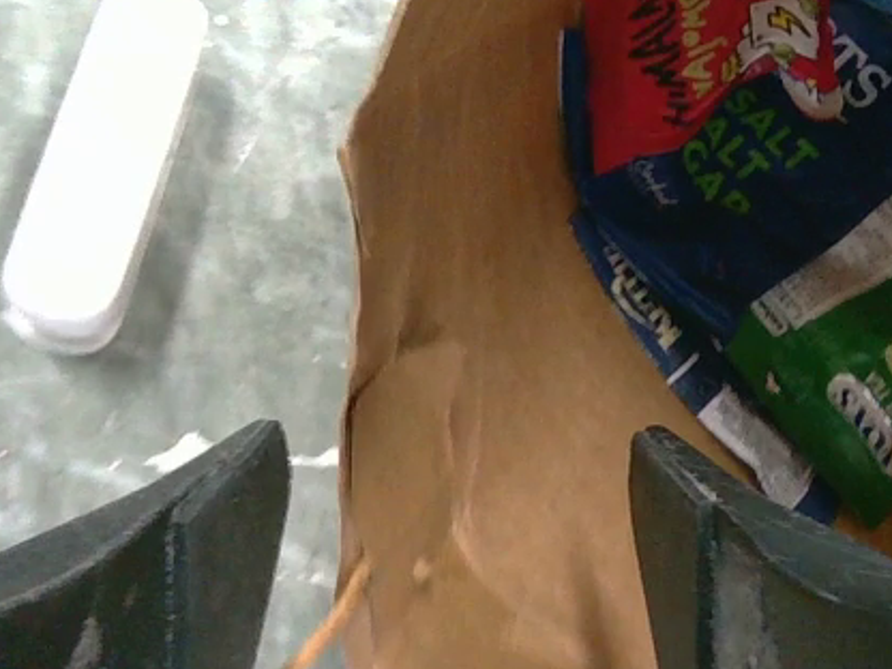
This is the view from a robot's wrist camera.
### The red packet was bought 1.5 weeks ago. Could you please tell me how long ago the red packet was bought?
1.5 weeks ago.

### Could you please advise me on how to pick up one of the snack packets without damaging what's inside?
Please grip it gently by an edge or seam rather than squeezing the middle, so the contents aren't crushed.

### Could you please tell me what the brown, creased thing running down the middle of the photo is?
It appears to be brown cardboard or heavy paper, like the side of an open box or bag.

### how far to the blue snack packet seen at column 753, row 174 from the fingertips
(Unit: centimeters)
22.9 centimeters.

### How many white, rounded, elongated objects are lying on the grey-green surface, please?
There is one white elongated object on the surface.

